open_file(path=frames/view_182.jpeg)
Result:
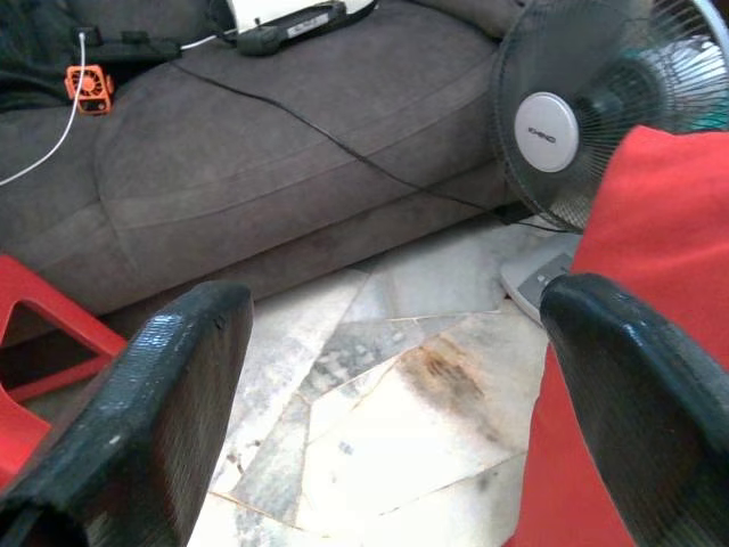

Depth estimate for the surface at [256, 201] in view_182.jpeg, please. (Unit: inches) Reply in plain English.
From where the picture was taken, the surface at [256, 201] in view_182.jpeg is about 27.6 inches away.
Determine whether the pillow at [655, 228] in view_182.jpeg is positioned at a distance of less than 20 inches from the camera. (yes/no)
yes
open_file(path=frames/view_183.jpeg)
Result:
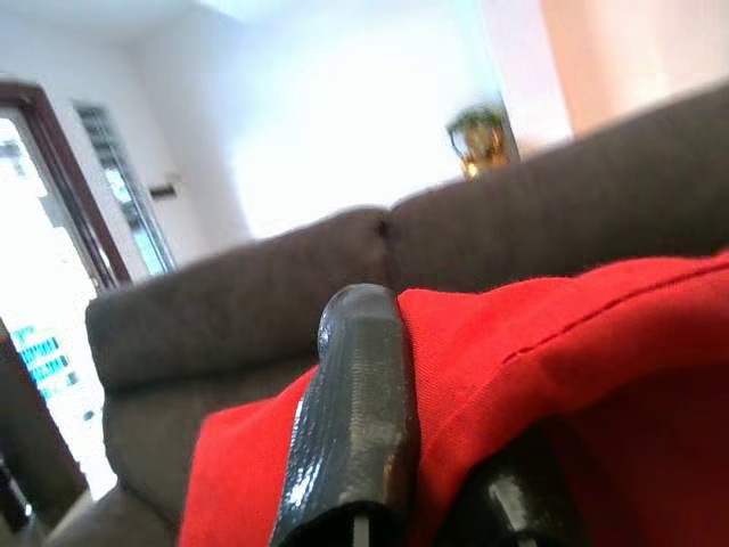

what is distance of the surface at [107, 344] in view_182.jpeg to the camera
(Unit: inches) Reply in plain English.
Measured from the camera, the surface at [107, 344] in view_182.jpeg is 28.5 inches away.
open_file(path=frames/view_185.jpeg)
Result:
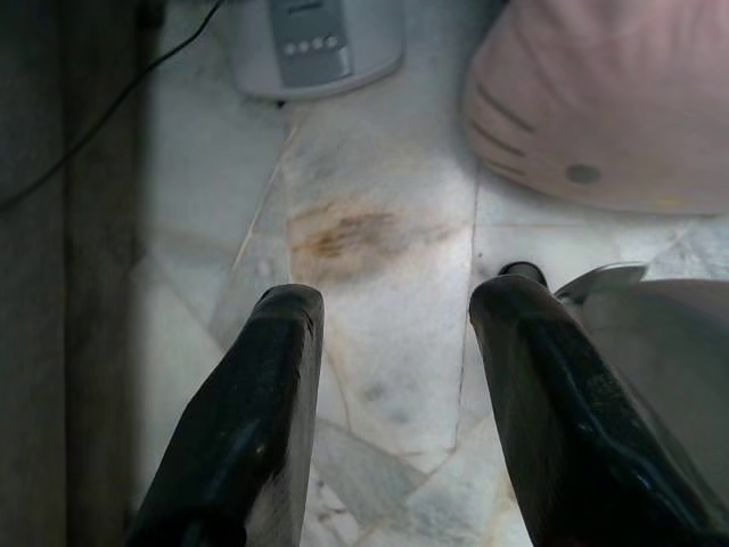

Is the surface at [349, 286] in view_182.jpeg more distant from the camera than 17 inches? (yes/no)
yes
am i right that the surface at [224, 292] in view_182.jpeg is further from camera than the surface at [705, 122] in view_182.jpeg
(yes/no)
no
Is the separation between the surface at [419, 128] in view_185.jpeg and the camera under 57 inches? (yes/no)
yes
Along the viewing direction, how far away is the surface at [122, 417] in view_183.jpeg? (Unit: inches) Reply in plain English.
Relative to the camera, the surface at [122, 417] in view_183.jpeg sits at a depth of 34.7 inches.
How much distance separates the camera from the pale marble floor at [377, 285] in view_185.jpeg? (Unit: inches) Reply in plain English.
The distance from the camera to the pale marble floor at [377, 285] in view_185.jpeg is 24.5 inches.
